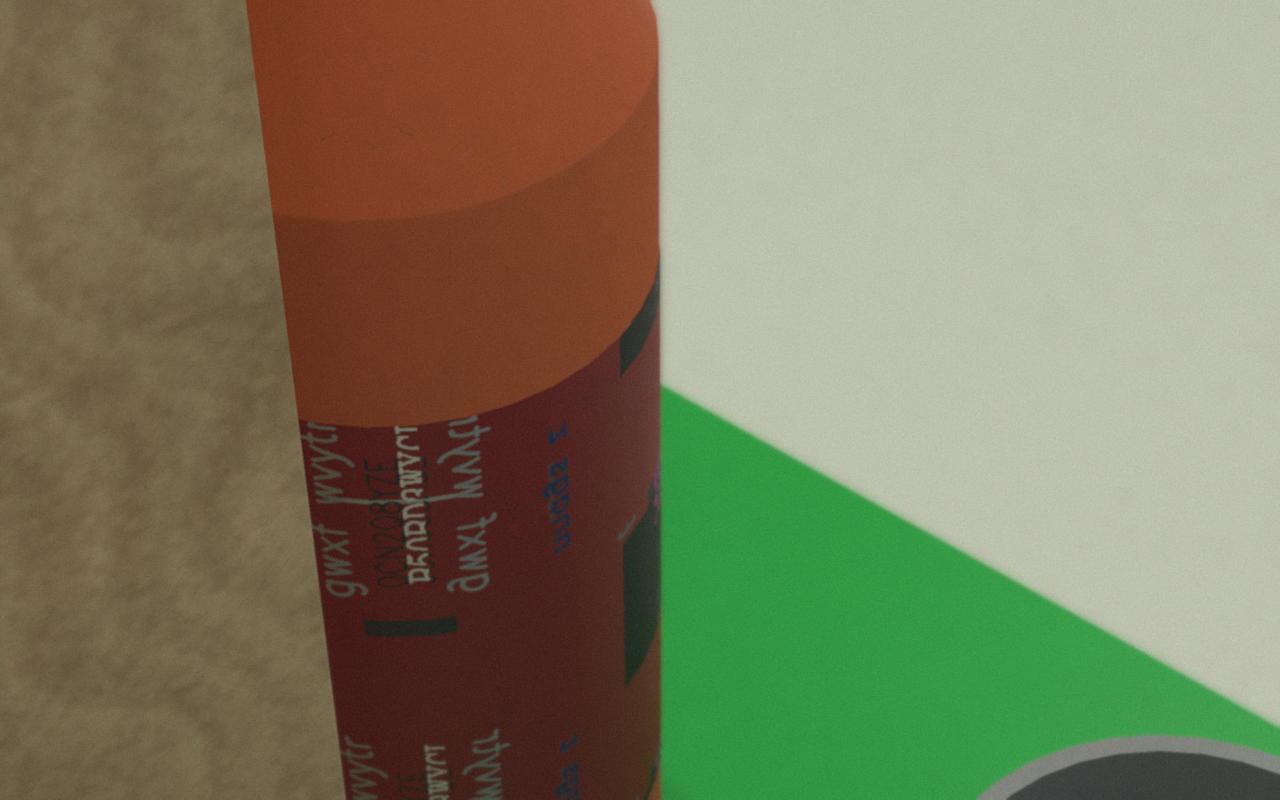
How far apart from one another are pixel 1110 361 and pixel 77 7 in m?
1.513

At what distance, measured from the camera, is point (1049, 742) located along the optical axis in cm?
52.1

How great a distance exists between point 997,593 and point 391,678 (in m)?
0.182

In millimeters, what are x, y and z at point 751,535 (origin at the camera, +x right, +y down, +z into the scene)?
(23, 28, 562)

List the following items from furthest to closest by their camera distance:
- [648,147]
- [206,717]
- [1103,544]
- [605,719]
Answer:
1. [1103,544]
2. [605,719]
3. [648,147]
4. [206,717]

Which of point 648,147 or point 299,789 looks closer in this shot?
point 299,789

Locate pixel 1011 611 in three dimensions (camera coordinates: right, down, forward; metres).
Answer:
(0.074, 0.042, 0.546)

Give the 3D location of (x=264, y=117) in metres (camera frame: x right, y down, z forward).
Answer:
(-0.047, -0.035, 0.341)

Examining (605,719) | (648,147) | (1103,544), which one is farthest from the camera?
(1103,544)

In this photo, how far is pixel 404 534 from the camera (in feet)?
1.254

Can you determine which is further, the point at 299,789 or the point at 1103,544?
the point at 1103,544

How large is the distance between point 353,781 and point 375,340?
3.61 inches

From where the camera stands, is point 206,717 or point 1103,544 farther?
point 1103,544

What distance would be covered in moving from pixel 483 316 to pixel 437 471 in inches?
1.07

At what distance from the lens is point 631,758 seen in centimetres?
44.5

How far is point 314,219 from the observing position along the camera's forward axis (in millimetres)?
344

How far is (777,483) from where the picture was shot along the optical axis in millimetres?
573

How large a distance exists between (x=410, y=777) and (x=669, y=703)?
118 millimetres

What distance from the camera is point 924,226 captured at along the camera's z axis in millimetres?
1824

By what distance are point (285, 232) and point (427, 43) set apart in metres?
0.031

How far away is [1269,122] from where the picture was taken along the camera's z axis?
6.249 feet

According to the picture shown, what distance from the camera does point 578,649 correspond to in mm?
413

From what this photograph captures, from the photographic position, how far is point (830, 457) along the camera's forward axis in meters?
1.664
